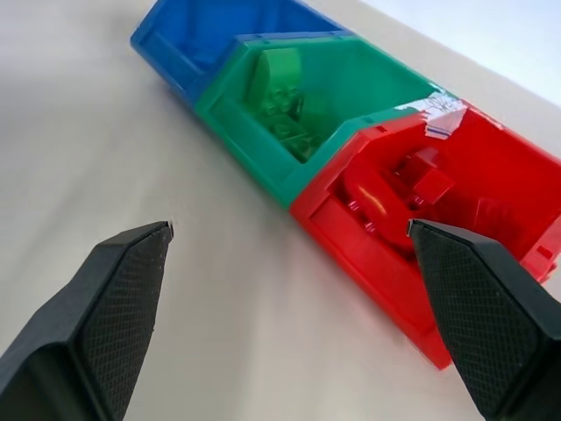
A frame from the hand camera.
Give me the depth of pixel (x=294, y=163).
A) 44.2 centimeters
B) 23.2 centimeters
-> B)
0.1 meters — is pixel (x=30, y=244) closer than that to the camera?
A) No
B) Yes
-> A)
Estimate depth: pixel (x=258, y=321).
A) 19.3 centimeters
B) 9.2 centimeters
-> A)
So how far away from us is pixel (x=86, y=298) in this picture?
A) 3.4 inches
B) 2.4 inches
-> B)
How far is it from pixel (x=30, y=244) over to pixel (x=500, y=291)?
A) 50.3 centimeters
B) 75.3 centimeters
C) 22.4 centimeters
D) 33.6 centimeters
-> C)
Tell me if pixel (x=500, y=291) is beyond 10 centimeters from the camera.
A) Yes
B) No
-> B)
